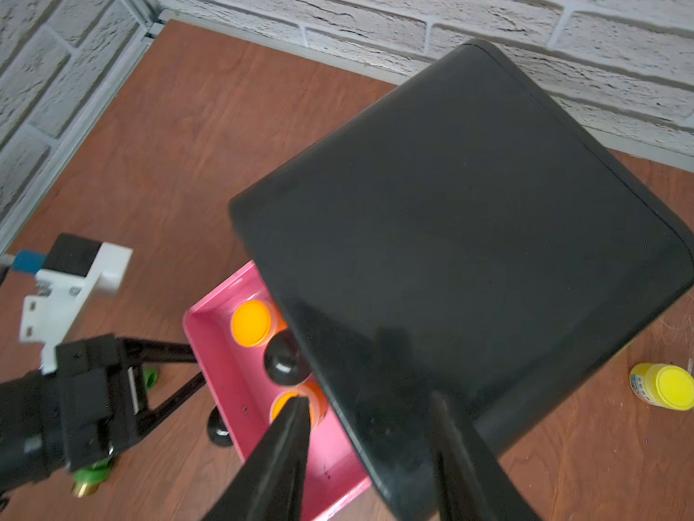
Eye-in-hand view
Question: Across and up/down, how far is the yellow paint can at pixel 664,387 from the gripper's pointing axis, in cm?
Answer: Move the gripper 24.8cm right and 14.0cm down.

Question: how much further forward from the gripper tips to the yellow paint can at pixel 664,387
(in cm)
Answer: Approximately 12.7cm.

